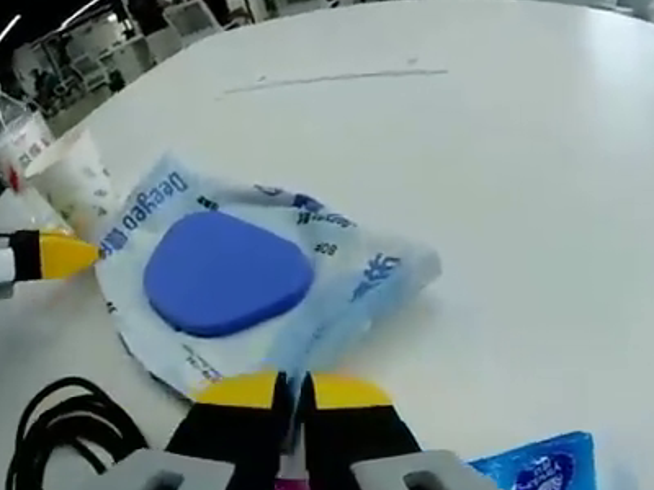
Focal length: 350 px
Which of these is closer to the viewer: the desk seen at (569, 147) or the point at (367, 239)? point at (367, 239)
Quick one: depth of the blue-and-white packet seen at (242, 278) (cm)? 17.0
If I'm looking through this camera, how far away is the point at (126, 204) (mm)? 224
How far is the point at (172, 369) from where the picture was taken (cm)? 14.1
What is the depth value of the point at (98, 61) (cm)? 335.2
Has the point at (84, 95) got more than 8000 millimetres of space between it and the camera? no
